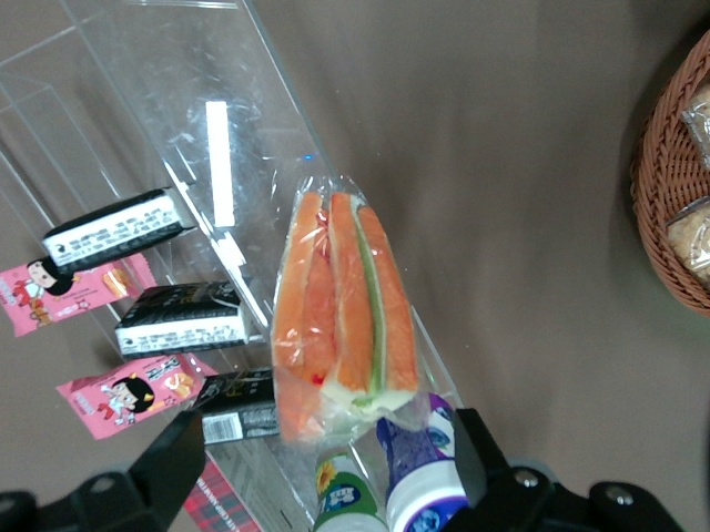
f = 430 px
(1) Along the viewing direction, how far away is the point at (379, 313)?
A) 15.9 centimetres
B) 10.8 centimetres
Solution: A
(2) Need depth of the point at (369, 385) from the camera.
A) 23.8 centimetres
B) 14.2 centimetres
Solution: B
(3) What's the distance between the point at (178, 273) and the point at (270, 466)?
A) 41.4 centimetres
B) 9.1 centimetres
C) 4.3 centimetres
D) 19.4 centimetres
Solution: D
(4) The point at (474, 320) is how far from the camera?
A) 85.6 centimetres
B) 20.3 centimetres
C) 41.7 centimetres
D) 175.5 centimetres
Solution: C
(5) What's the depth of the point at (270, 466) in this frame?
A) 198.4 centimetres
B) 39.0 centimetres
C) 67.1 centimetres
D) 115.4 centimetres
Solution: B
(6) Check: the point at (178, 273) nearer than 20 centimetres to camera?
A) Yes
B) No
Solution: B
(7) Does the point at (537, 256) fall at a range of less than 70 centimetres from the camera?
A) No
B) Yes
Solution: B
